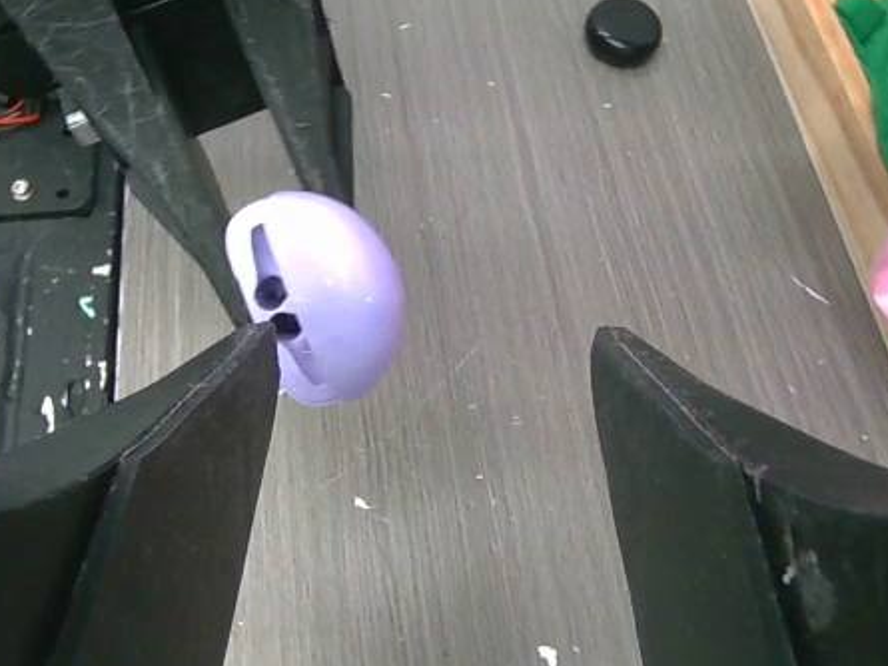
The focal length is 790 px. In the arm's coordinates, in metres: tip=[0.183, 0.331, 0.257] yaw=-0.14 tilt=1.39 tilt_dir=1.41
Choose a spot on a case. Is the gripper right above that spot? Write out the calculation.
Case: at (316, 296)
Going straight down, the gripper lands at: (383, 545)
Error right in the picture ≈ -0.023 m
Error up in the picture ≈ 0.016 m
Picture right, in the arm's axes = (cos(yaw), sin(yaw)) = (cos(-0.14), sin(-0.14)) = (0.990, -0.140)
Picture up, in the arm's axes = (-sin(yaw), cos(yaw)) = (0.140, 0.990)
Move = error right · picture right + error up · picture up = -0.023 · (0.990, -0.140) + 0.016 · (0.140, 0.990) = (-0.021, 0.019) m
Goal = tip + move = (0.183, 0.331) + (-0.021, 0.019) = (0.162, 0.350) m
Distance to move = √((-0.021)² + 0.019²) = 0.028 m
Lined up (within 0.02 m)? 0.028 ≥ 0.02, so no
